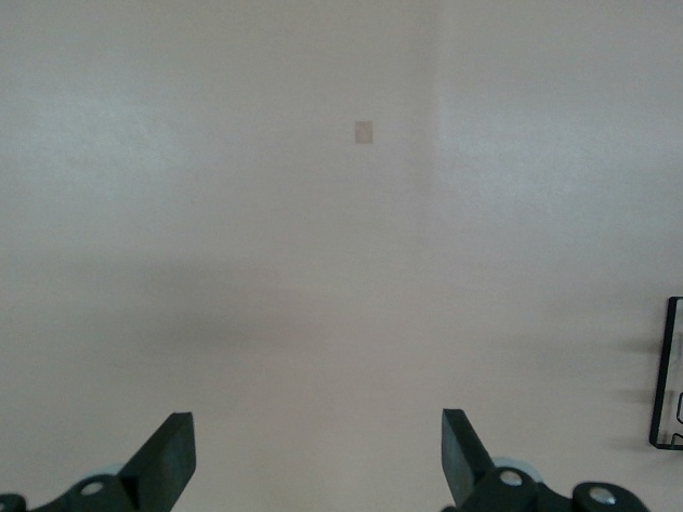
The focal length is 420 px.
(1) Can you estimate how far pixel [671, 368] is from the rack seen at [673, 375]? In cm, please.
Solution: 1.1cm
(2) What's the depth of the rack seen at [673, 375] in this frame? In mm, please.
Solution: 593mm
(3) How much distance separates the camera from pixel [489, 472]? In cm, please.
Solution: 10.8cm
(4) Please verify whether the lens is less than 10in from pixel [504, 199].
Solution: no
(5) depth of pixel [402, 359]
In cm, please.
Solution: 59.8cm
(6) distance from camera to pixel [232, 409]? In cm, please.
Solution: 61.2cm
